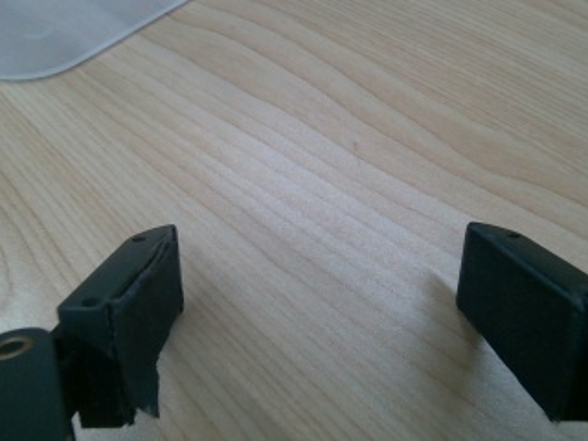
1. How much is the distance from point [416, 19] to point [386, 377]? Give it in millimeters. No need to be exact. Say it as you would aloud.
One hundred forty-one millimetres
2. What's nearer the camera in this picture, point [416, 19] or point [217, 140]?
Point [217, 140]
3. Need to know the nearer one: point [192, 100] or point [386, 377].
Point [386, 377]
